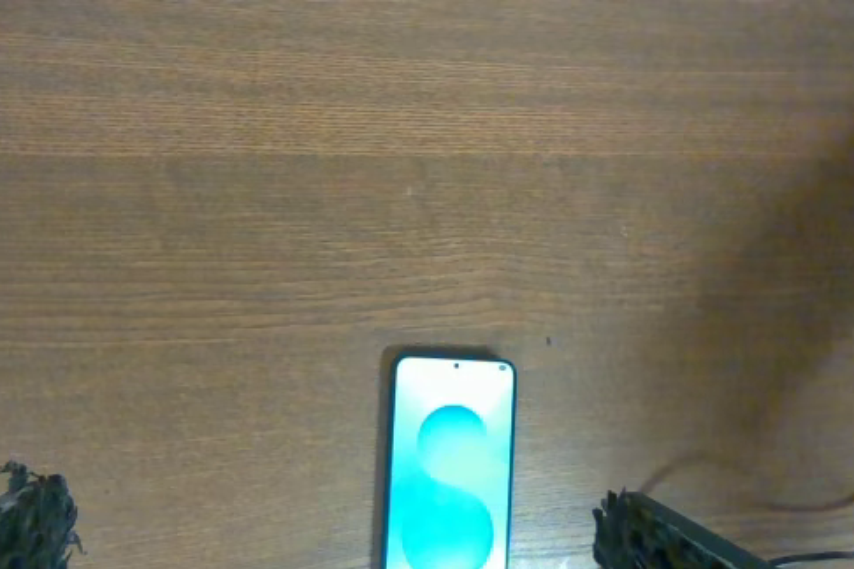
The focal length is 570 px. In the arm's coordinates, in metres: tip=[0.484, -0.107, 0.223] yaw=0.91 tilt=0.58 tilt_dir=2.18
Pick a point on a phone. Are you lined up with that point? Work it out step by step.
Phone: pixel (454, 394)
Spot straight below the gripper: (267, 415)
Error right in the picture ~ 0.107 m
Error up in the picture ~ 0.012 m
Picture right, in the arm's axes = (cos(yaw), sin(yaw)) = (cos(0.91), sin(0.91)) = (0.614, 0.790)
Picture up, in the arm's axes = (-sin(yaw), cos(yaw)) = (-0.790, 0.614)
Move = error right * picture right + error up * picture up = 0.107 * (0.614, 0.790) + 0.012 * (-0.790, 0.614) = (0.056, 0.092) m
Goal = tip + move = (0.484, -0.107) + (0.056, 0.092) = (0.540, -0.015) m
Length of the move = sqrt(0.056**2 + 0.092**2) = 0.108 m
Lined up (within 0.02 m)? 0.108 >= 0.02, so no
